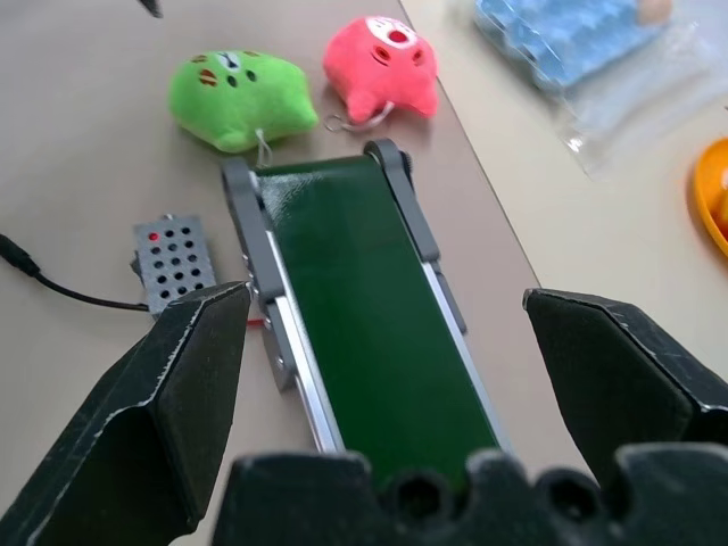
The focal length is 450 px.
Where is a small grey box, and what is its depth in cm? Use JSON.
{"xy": [173, 262], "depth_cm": 26.6}
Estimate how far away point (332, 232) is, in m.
0.26
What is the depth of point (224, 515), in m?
0.04
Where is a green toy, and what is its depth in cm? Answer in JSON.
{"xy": [239, 99], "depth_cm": 30.4}
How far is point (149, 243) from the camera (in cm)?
26.5
